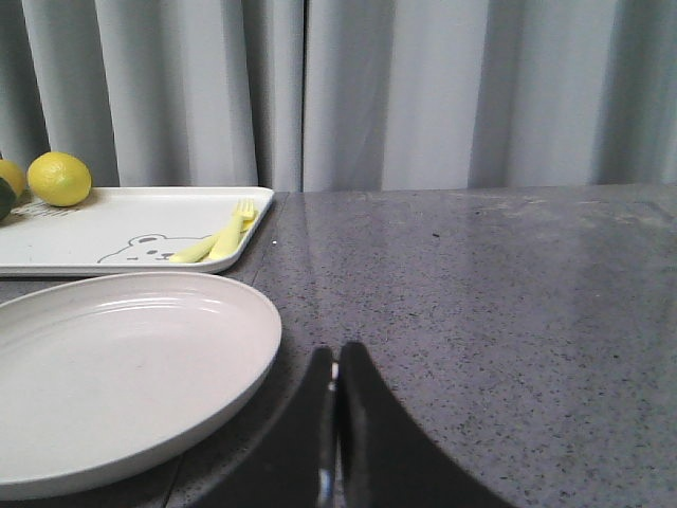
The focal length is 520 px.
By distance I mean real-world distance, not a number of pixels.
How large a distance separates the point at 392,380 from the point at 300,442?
0.752ft

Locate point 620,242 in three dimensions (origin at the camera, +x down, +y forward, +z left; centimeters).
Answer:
(0.1, 49.8, -27.0)

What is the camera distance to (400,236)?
529 millimetres

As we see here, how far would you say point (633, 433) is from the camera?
25.1 centimetres

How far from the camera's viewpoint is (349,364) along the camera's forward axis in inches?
3.96

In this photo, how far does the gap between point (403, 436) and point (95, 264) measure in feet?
1.373

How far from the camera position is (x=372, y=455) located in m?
0.072

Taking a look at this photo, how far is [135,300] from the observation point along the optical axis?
1.223 ft

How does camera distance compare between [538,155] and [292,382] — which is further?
[538,155]

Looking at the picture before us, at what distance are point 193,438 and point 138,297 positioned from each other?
0.174m

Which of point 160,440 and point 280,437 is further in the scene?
point 160,440

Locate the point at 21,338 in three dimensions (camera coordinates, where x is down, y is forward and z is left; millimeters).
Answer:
(62, 336, 201)

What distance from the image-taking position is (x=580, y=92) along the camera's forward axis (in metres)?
0.667

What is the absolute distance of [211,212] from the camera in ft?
2.011

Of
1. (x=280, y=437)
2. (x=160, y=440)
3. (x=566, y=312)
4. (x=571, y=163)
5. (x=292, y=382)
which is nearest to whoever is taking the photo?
(x=280, y=437)

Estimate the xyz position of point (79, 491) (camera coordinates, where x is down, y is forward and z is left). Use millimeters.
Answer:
(98, 206, 100)

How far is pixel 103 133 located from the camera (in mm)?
749

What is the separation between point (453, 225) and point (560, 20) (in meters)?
0.303

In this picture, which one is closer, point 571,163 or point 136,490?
point 136,490

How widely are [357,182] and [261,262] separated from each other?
11.52 inches

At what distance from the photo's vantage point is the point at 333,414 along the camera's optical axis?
8.5cm

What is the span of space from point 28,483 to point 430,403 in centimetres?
18.3

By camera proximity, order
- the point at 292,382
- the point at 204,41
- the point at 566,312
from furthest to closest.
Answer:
the point at 204,41
the point at 566,312
the point at 292,382
